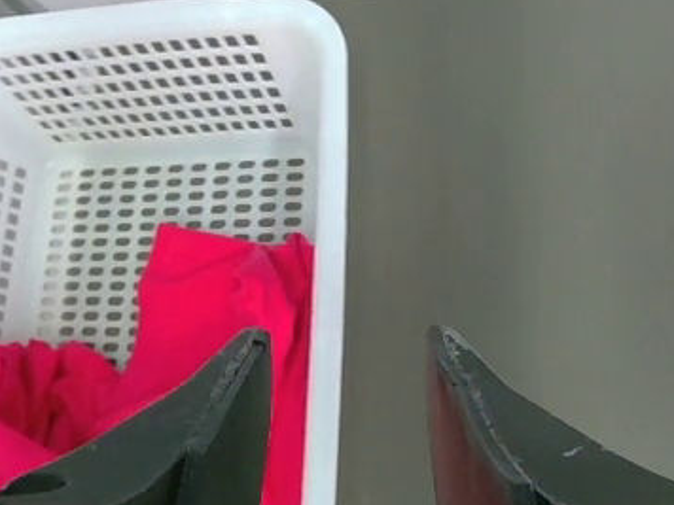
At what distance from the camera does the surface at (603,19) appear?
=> 44.0 cm
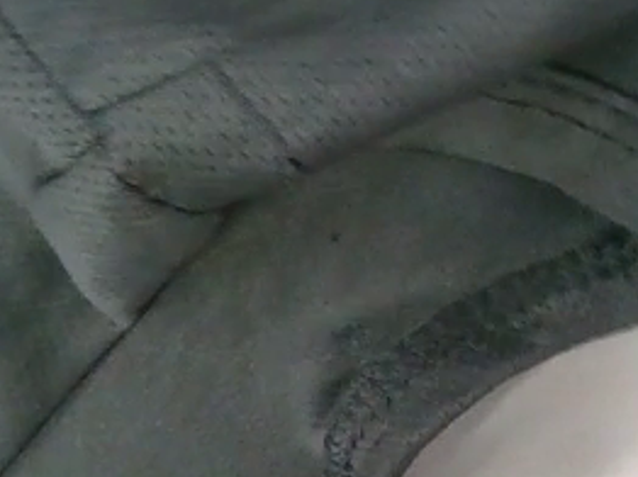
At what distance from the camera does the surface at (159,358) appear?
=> 14.5 cm
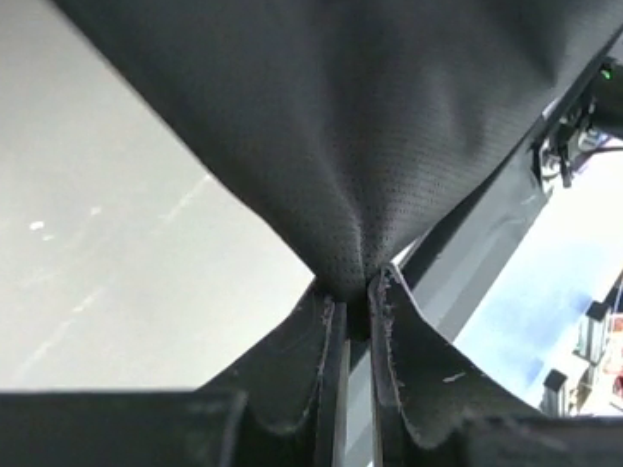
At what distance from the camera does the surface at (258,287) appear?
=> 33.1 cm
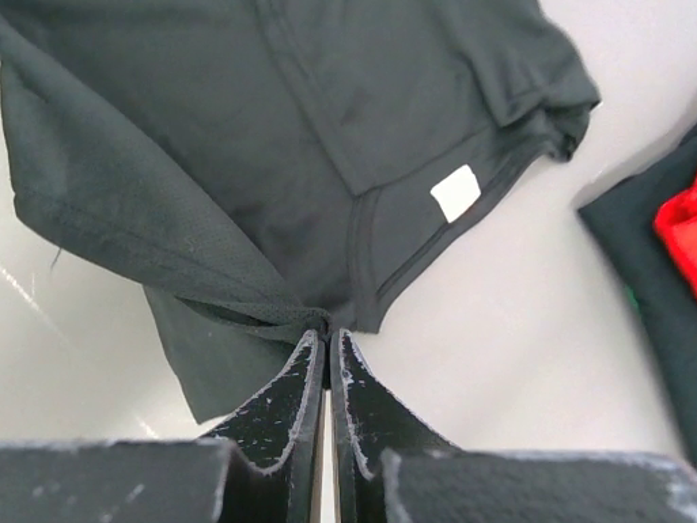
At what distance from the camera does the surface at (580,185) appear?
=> 38.5 cm
